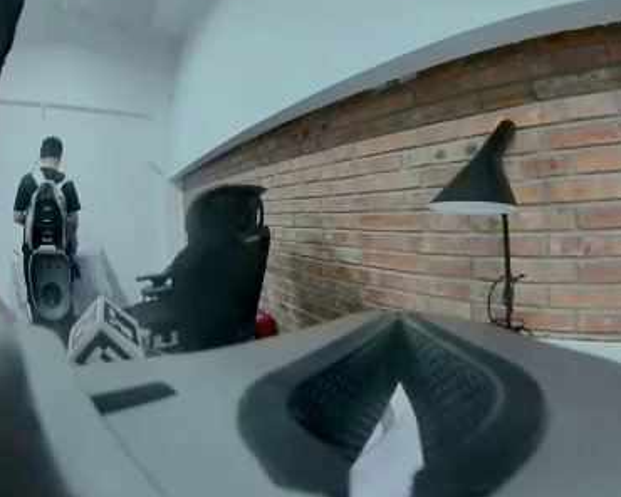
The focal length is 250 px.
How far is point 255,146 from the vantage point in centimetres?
134.1

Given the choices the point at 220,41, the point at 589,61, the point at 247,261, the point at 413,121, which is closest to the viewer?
the point at 589,61

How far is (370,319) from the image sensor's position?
107 mm

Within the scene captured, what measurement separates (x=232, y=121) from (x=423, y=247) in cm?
109.8

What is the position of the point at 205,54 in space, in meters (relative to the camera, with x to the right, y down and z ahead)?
(-0.892, -1.357, 1.599)

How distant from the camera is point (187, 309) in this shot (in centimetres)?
78.3

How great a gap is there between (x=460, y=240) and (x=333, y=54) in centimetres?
64.8

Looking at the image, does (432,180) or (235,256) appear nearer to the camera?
(432,180)

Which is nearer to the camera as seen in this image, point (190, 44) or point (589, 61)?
point (589, 61)

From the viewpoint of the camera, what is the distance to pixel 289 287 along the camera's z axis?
1241mm

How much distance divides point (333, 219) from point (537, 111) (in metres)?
0.73

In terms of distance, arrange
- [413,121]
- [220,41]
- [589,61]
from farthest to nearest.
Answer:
[220,41], [413,121], [589,61]

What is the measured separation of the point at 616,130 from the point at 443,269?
1.755 feet

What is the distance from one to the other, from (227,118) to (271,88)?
1.532ft

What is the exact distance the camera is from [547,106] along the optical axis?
1.047 feet

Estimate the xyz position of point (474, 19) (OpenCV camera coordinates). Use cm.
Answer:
(29.3, -44.7, 29.3)

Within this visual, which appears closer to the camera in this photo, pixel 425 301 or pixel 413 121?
pixel 413 121

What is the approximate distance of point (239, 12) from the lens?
1.13 m

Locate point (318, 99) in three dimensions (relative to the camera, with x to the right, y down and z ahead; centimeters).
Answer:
(0.1, -47.8, 74.9)

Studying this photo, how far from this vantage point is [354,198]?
2.694ft

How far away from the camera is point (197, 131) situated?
5.666 feet

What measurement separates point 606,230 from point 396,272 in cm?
56.1

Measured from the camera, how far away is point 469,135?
1.580ft
